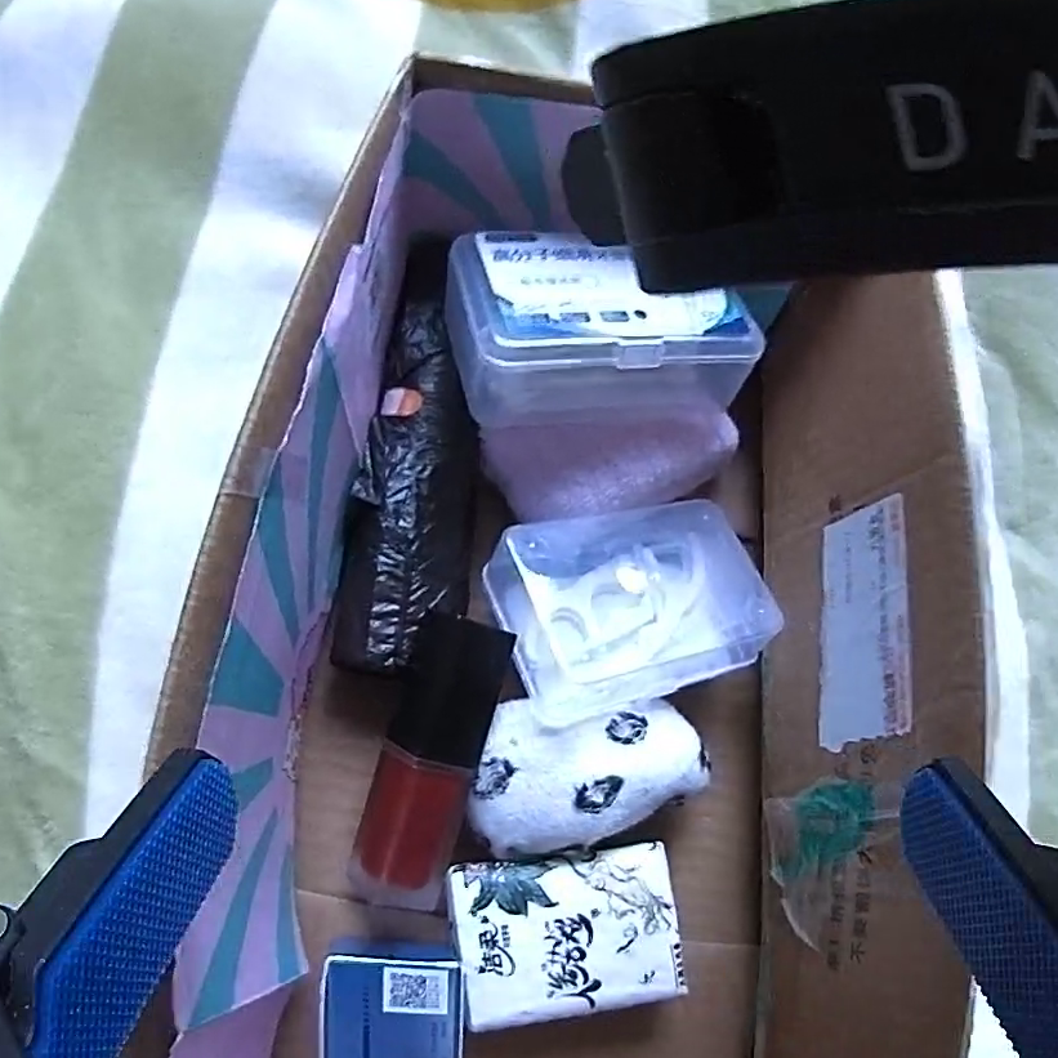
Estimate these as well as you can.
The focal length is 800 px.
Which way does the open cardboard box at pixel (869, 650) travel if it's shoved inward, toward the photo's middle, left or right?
left
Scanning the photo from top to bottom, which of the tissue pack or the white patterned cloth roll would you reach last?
the tissue pack
